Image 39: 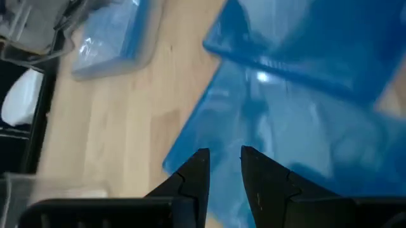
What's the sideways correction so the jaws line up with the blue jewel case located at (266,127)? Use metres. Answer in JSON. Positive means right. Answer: {"right_m": 0.042}
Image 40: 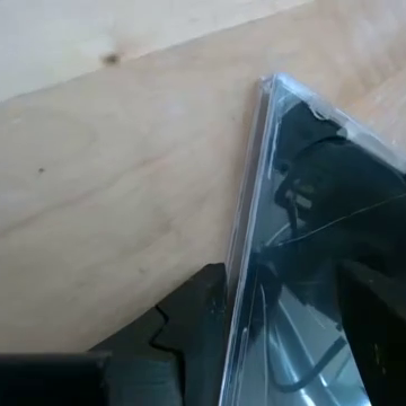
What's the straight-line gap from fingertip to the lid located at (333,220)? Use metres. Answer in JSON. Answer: {"value_m": 0.032}
